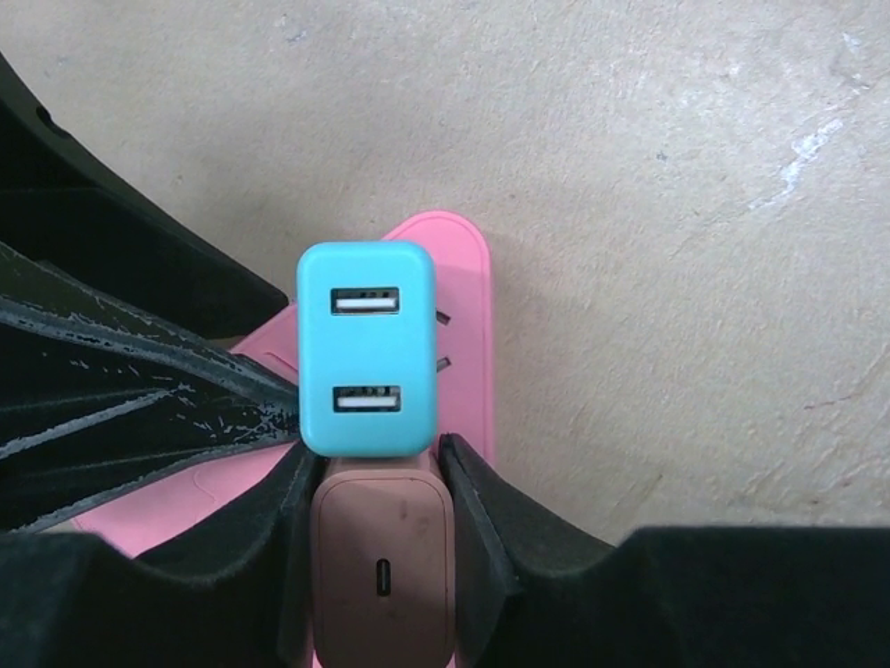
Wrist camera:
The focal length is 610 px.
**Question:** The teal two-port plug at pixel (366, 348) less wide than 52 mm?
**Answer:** Yep.

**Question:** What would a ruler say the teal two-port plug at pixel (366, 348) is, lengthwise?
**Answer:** 39 mm.

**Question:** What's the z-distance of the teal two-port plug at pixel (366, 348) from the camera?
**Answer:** Roughly 110 mm.

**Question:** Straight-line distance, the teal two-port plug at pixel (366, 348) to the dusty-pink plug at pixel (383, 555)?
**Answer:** Around 39 mm.

